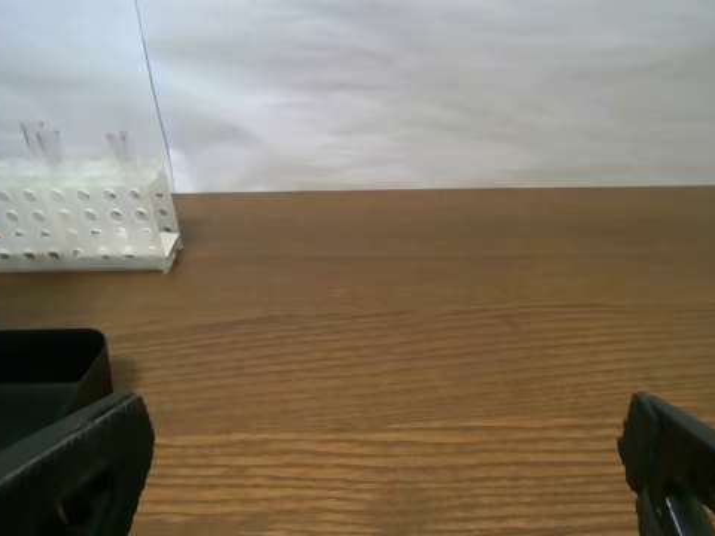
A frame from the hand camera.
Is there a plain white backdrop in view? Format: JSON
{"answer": true}
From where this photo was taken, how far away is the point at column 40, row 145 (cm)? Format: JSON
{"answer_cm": 46.8}
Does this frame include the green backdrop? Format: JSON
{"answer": false}
